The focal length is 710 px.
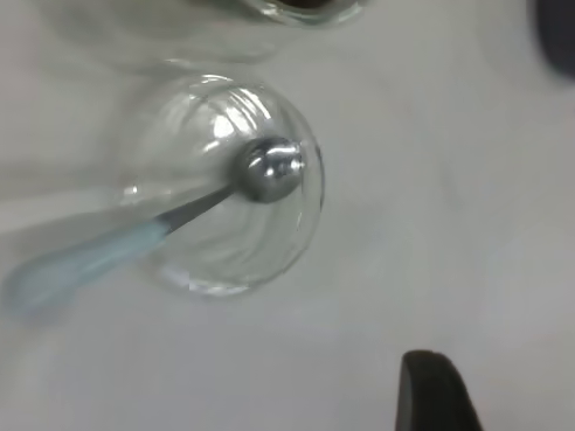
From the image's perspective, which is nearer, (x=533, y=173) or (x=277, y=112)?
(x=277, y=112)

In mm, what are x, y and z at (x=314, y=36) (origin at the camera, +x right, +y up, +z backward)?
(12, 79, -319)

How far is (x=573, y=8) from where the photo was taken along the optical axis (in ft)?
1.35

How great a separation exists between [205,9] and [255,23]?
1.00 inches

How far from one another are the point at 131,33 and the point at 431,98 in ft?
0.58

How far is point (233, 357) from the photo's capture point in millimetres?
295

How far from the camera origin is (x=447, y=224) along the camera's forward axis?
0.39 meters

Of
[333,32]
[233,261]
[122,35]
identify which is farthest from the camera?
[333,32]

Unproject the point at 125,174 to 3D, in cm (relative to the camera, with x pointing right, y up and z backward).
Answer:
(-5.9, 1.5, -25.9)

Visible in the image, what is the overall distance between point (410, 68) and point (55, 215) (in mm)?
200

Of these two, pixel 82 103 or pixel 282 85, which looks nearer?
pixel 82 103

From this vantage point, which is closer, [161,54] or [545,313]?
[161,54]

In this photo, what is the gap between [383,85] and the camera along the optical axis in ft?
1.15

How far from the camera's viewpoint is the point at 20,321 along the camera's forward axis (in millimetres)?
235

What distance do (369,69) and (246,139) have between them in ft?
0.28

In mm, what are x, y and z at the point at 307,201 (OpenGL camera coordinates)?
(9, 6, -320)

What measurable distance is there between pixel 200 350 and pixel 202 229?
4.9 centimetres

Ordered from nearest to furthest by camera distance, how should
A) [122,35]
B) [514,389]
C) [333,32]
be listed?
1. [122,35]
2. [333,32]
3. [514,389]

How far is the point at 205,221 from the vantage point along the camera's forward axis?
0.28m

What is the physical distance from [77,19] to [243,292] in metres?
0.12

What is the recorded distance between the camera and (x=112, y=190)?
10.06 inches

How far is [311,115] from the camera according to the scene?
0.32 m

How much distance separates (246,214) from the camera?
29.6 centimetres
